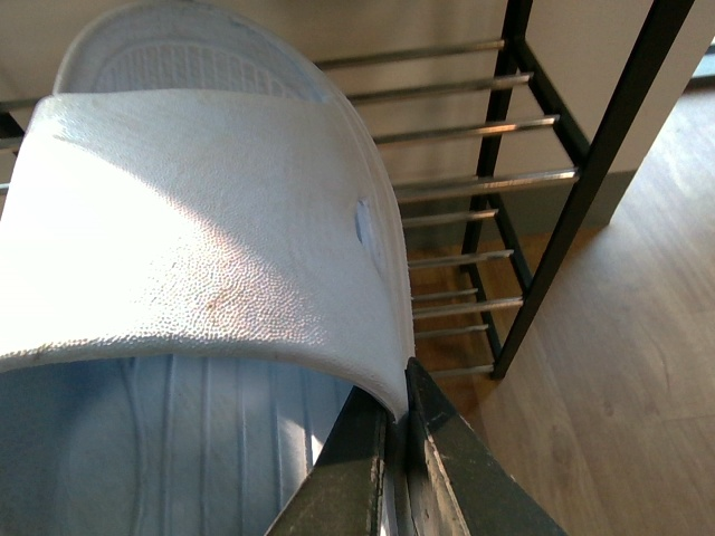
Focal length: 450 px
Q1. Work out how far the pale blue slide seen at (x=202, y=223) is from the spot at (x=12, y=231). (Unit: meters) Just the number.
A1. 0.033

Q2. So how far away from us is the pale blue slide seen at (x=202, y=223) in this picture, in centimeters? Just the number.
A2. 7.4

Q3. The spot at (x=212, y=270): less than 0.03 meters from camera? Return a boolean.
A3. False

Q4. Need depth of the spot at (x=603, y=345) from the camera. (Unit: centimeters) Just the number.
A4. 61.4

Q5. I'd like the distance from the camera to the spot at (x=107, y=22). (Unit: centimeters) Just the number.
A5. 13.4

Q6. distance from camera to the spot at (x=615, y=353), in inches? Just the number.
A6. 23.9

